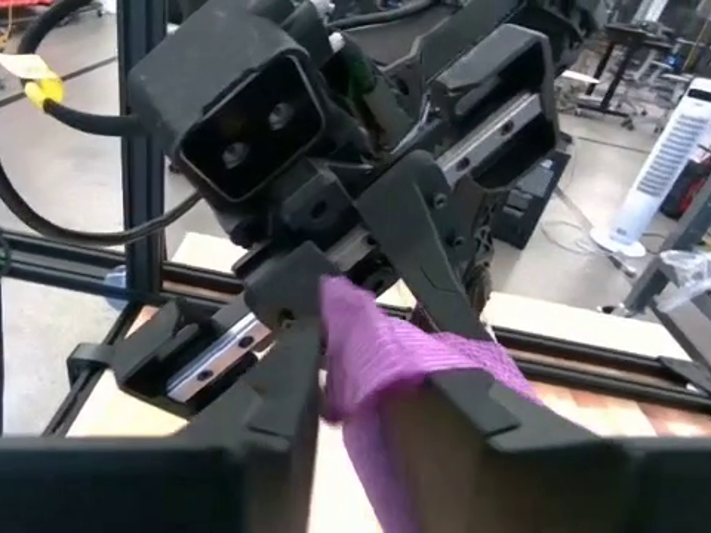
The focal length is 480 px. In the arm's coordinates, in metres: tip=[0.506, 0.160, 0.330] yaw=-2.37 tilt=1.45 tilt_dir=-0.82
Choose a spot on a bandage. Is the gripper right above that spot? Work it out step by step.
Bandage: pixel (402, 363)
Spot straight below the gripper: below the picture
Gap right in the picture ≈ 0.005 m
Gap up in the picture ≈ -0.021 m (measured parallel to the ground, though from here the point appears above the landing spot)
Picture right, in the arm's axes = (cos(yaw), sin(yaw)) = (cos(-2.37), sin(-2.37)) = (-0.717, -0.697)
Picture up, in the arm's axes = (-sin(yaw), cos(yaw)) = (0.697, -0.717)
Move = gap right × picture right + gap up × picture up = 0.005 × (-0.717, -0.697) + (-0.021) × (0.697, -0.717) = (-0.018, 0.012) m
Target = tip + move = (0.506, 0.160) + (-0.018, 0.012) = (0.488, 0.172) m
Distance to move = √((-0.018)² + 0.012²) = 0.022 m
Lined up (within 0.02 m)? 0.022 ≥ 0.02, so no
